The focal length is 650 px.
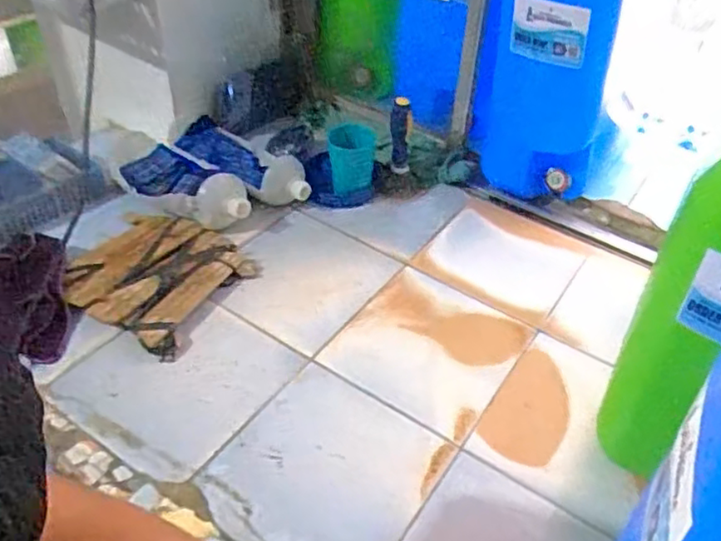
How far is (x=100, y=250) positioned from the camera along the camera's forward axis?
34.76 inches

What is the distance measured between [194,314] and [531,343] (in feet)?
1.33

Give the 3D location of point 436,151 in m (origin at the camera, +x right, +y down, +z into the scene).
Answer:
(0.121, -0.190, 1.016)

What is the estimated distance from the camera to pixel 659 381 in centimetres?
57.1

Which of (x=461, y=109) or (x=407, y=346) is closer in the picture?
(x=407, y=346)

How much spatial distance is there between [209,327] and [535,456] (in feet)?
1.32

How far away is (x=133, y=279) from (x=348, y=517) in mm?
398

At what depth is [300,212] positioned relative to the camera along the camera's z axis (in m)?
0.97

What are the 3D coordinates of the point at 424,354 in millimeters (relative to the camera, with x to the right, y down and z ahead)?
(77, 98, 772)

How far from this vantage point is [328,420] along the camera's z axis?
72.3cm

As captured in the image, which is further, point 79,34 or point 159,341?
point 79,34

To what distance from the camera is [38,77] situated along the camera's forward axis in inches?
45.66

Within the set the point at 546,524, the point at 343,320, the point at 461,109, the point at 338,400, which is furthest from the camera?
the point at 461,109

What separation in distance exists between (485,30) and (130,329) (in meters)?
0.62

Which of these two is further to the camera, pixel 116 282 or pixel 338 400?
pixel 116 282

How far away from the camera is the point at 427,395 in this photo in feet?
2.41

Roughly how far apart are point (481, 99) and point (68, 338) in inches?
25.32

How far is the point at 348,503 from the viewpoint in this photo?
0.65 m

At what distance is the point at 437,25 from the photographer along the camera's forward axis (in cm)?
96.5

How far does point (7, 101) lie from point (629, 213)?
3.583 ft

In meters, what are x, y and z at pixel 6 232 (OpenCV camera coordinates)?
(-0.430, -0.050, 0.861)

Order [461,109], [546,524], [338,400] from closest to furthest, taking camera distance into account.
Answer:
[546,524] < [338,400] < [461,109]

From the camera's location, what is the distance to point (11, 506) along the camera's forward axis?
340 millimetres
